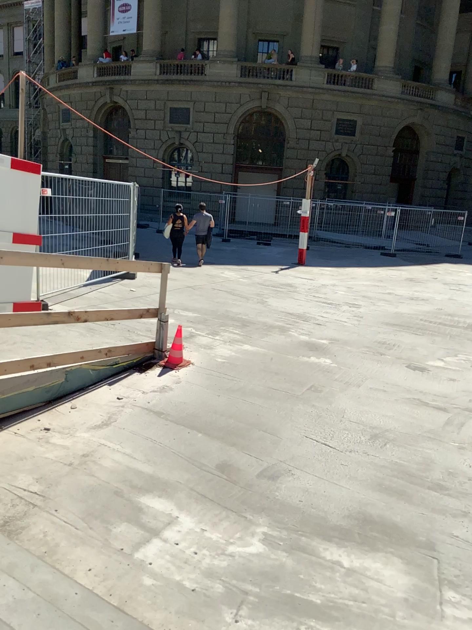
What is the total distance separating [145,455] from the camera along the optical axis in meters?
4.12

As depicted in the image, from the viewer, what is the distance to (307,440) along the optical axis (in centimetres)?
454

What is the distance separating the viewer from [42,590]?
8.30 ft

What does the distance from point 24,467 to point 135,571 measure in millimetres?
1421

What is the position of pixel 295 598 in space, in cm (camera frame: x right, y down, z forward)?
(31, 153, 281)

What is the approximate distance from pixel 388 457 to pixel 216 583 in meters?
2.01

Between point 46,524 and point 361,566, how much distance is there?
194 centimetres

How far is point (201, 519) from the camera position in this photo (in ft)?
11.2

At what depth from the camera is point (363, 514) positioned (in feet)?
11.7

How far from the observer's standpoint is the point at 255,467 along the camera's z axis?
406 centimetres

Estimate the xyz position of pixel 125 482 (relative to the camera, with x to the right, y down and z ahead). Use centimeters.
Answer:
(-81, 122, 377)

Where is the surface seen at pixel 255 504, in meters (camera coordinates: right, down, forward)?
(0.13, 1.32, 3.61)

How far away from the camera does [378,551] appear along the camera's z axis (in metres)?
3.22

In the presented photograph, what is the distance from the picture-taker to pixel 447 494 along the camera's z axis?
3.83 metres

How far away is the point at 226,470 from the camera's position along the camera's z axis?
13.1 feet
